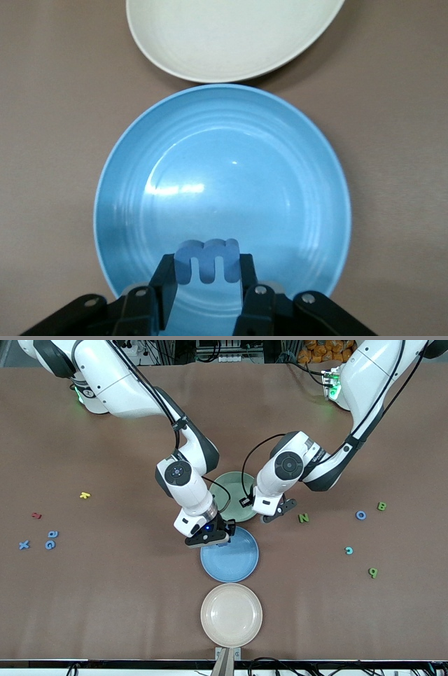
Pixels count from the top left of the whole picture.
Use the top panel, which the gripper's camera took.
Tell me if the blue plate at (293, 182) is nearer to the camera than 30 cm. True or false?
true
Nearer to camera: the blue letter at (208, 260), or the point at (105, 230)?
blue letter at (208, 260)
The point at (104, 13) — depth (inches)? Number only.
12
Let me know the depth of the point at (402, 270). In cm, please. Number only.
19
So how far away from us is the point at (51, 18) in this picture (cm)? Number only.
31
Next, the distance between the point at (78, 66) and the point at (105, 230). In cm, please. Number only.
18
